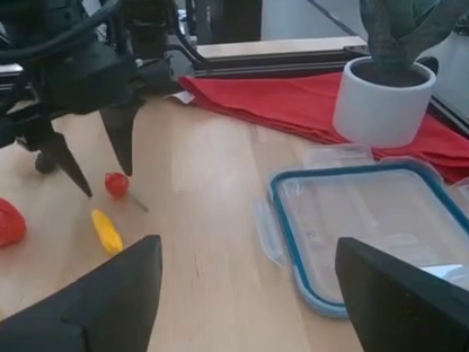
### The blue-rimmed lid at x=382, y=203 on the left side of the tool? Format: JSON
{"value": false}

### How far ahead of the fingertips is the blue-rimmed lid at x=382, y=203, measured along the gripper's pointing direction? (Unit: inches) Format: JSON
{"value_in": 9.2}

